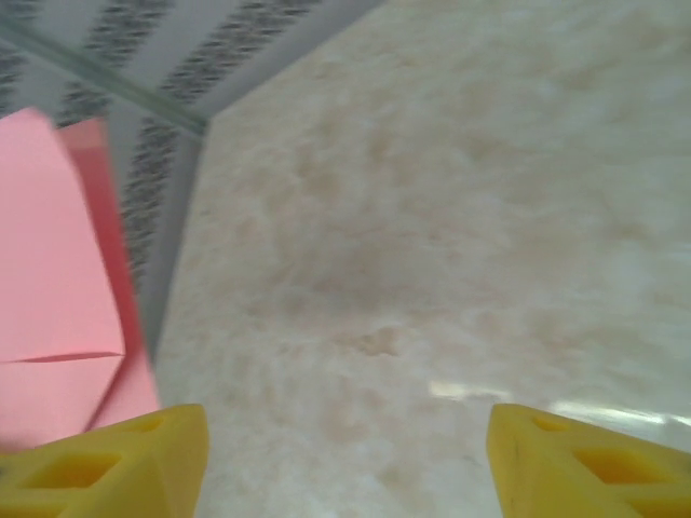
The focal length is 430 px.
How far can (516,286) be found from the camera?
0.321 m

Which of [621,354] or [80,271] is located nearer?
[80,271]

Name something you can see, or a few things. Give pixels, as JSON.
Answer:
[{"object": "paper", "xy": [54, 270]}]

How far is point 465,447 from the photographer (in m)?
0.315

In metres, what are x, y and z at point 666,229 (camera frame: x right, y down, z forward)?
(0.201, -0.022, 0.263)

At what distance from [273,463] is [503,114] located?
41.7cm

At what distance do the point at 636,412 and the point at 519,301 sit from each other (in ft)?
0.328

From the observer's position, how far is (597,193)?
298 mm

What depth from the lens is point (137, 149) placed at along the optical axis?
0.805 m

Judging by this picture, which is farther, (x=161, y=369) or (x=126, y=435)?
(x=161, y=369)

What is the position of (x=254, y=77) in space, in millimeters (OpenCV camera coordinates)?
(-166, -338, 766)

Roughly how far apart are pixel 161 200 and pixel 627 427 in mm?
809

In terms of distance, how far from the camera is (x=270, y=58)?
0.724m

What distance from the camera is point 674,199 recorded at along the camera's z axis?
0.265 metres

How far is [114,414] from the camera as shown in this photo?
17.9cm

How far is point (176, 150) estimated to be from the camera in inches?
33.35

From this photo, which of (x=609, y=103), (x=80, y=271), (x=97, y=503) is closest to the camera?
(x=97, y=503)

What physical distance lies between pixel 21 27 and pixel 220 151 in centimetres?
37.9
